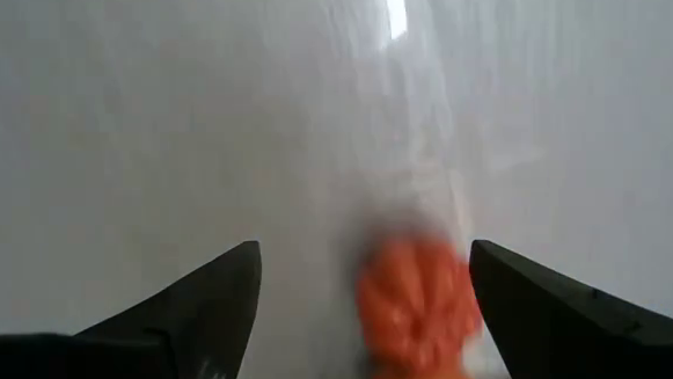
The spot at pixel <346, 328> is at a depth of 28 cm.
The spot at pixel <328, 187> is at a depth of 25 cm.
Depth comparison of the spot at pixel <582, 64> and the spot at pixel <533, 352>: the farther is the spot at pixel <582, 64>.
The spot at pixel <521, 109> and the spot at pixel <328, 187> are 14 cm apart.
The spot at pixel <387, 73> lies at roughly 23 cm from the camera.
